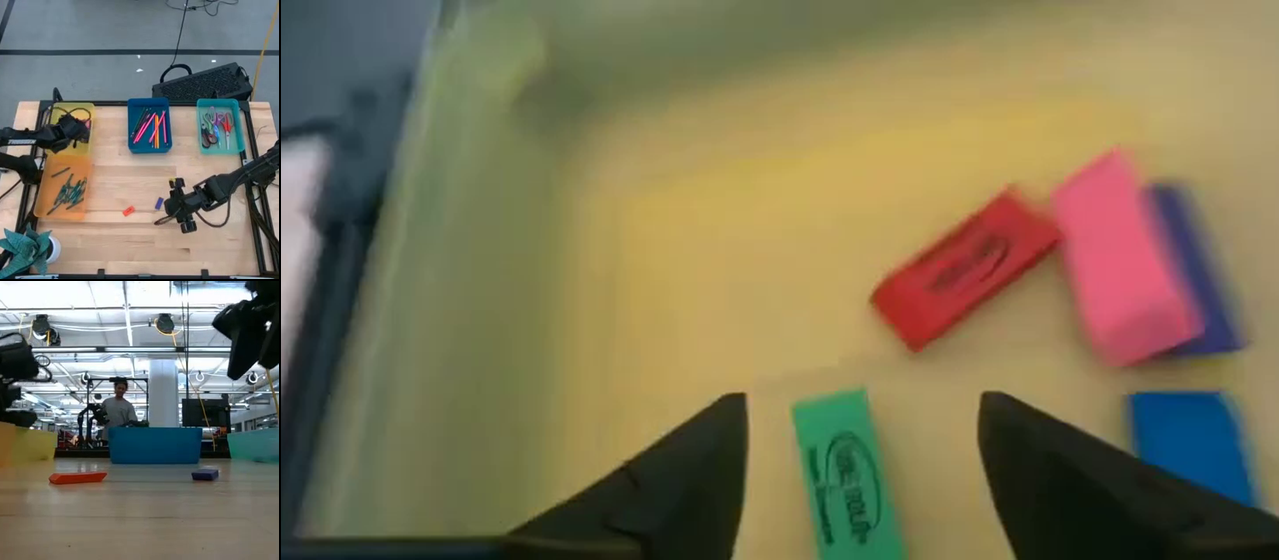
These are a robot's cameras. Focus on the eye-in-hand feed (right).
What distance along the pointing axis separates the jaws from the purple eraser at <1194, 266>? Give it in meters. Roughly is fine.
About 0.04m
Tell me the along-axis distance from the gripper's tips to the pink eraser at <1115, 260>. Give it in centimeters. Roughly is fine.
About 4cm
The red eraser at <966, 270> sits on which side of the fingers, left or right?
Right
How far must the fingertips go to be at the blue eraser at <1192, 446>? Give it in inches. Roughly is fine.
About 3in
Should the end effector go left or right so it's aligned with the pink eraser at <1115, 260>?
Right
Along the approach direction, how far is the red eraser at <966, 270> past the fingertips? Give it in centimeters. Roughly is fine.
About 5cm
